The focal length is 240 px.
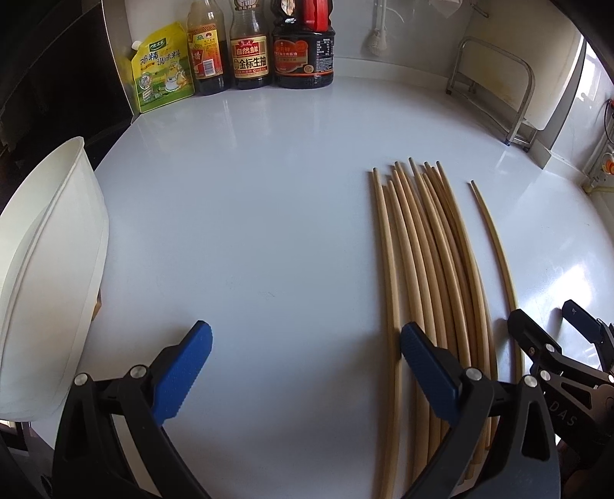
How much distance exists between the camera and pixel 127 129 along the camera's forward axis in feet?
0.94

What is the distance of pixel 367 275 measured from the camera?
138 millimetres

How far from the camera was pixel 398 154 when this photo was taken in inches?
8.13

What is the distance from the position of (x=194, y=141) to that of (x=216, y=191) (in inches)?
4.38

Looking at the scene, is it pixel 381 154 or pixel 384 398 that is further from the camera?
pixel 381 154

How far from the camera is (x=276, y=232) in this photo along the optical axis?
0.15 meters

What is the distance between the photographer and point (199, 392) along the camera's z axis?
0.333 ft

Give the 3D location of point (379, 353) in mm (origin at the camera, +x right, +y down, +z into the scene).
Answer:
(39, 51, 114)

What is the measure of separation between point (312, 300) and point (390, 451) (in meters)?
0.10

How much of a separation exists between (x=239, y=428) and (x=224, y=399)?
0.02 metres

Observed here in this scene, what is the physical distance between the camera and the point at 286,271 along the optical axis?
0.459ft

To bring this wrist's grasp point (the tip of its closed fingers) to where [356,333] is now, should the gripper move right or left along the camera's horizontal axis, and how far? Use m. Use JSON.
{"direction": "right", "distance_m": 0.027}

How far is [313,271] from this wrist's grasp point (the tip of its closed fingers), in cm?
2.8

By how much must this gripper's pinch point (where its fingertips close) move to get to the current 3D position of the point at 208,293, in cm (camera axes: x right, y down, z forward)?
(-5.9, -1.3, 0.2)

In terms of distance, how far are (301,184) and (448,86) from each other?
1.621ft

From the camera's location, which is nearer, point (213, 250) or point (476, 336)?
point (476, 336)

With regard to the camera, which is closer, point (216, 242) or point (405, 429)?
point (405, 429)

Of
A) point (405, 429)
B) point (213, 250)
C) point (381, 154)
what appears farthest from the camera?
point (381, 154)

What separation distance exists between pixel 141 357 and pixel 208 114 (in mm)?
310

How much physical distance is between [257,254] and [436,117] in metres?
0.34

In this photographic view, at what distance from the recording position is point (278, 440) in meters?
0.09

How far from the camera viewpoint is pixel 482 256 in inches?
5.70

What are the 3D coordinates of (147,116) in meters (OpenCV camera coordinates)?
(-0.297, -0.262, 0.305)

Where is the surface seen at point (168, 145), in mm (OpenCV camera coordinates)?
(-169, -137, 228)

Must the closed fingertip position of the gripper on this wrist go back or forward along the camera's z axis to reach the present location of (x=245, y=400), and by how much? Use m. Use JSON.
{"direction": "back", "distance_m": 0.029}

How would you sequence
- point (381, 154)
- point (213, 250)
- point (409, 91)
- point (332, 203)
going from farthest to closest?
1. point (409, 91)
2. point (381, 154)
3. point (332, 203)
4. point (213, 250)

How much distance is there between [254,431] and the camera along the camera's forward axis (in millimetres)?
93
